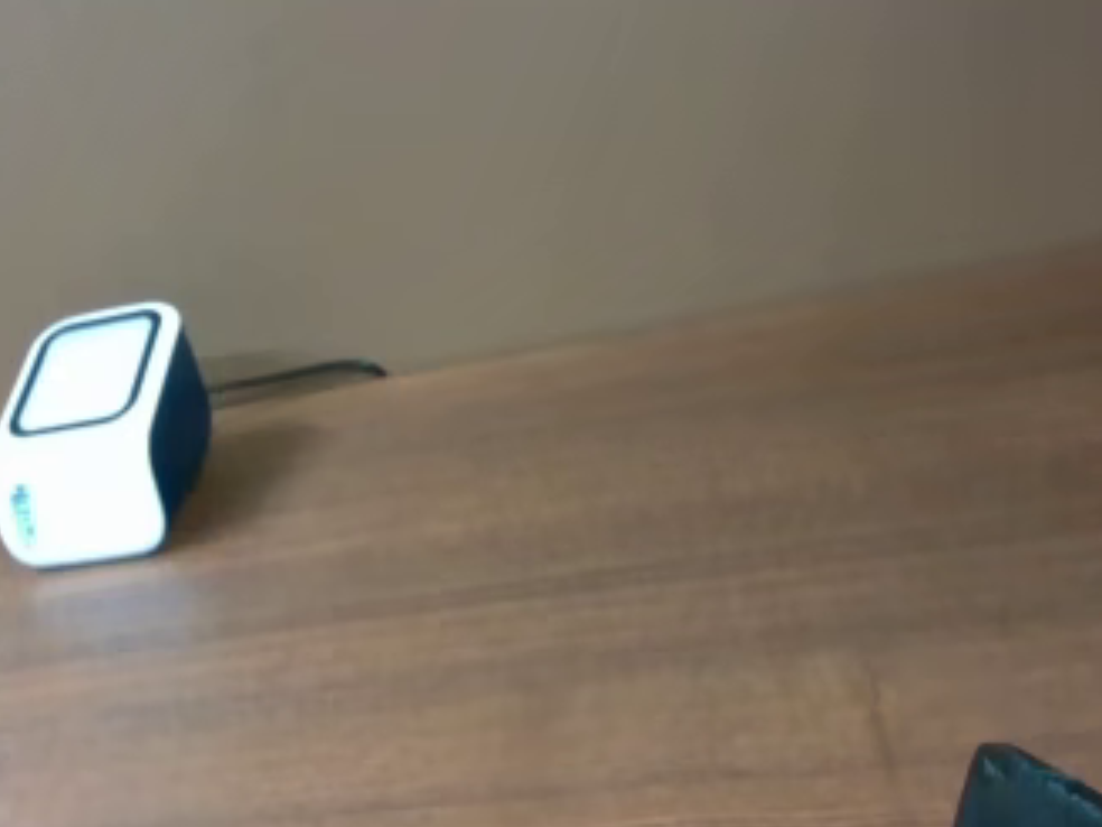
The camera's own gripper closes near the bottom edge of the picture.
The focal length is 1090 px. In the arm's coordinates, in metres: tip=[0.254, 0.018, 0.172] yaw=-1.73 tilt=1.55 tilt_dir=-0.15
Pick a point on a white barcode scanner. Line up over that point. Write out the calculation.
White barcode scanner: at (99, 442)
Going straight down, the gripper lands: below the picture
Gap right in the picture ≈ -0.194 m
Gap up in the picture ≈ 0.378 m
Picture right, in the arm's axes = (cos(yaw), sin(yaw)) = (cos(-1.73), sin(-1.73)) = (-0.159, -0.987)
Picture up, in the arm's axes = (-sin(yaw), cos(yaw)) = (0.987, -0.159)
Move = gap right × picture right + gap up × picture up = -0.194 × (-0.159, -0.987) + 0.378 × (0.987, -0.159) = (0.404, 0.131) m
Target = tip + move = (0.254, 0.018) + (0.404, 0.131) = (0.658, 0.149) m
Distance to move = √(0.404² + 0.131²) = 0.425 m
Lined up to begin with (within 0.02 m)? 0.425 ≥ 0.02, so no
